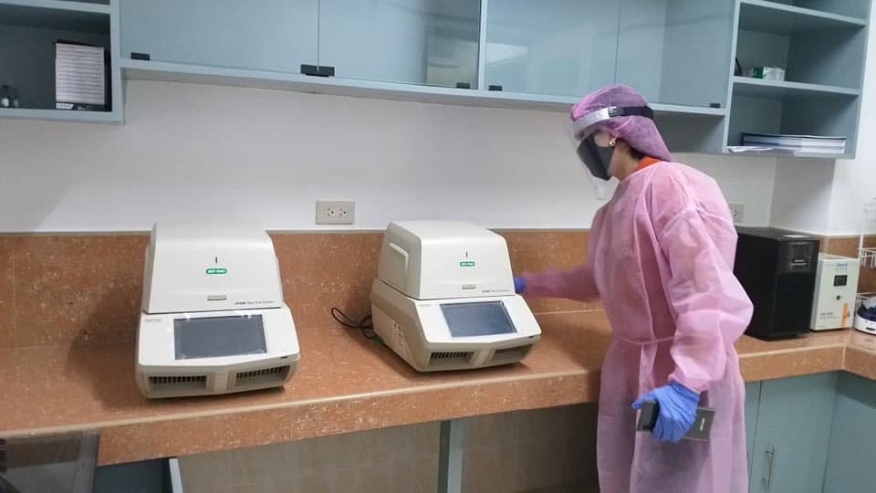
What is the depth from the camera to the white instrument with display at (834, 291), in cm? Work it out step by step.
Opposite edges: (839, 255), (829, 330)
Physical span across the view: about 27.8 cm
Apparent span = sqrt((839 - 829)^2 + (330 - 255)^2) = 76 px
Focal length: about 660 px
Depth = focal length * physical span / apparent span = 660 * 27.8 / 76 = 241.4 cm
